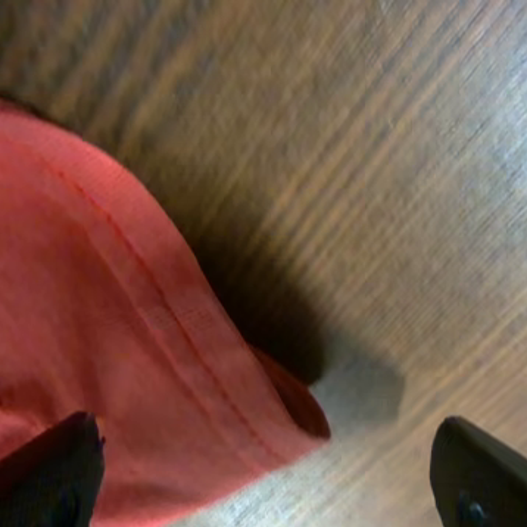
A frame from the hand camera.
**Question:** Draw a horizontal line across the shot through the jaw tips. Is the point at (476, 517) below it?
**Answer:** Yes.

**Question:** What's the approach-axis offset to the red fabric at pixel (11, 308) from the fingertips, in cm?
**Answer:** The red fabric at pixel (11, 308): 0.7 cm.

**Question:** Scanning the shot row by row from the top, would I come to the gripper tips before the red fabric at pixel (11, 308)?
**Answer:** No.

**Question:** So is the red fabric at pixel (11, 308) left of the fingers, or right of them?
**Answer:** It's left for the red fabric at pixel (11, 308).

